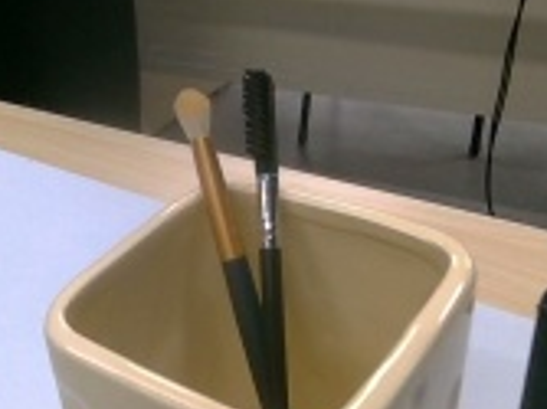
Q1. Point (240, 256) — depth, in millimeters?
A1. 200

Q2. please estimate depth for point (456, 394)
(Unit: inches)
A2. 7.3

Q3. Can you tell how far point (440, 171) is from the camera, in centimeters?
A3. 179.6

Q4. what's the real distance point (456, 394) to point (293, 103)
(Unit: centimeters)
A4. 201.8

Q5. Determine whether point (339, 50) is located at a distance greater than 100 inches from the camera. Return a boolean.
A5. False

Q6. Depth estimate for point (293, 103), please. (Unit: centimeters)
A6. 217.4

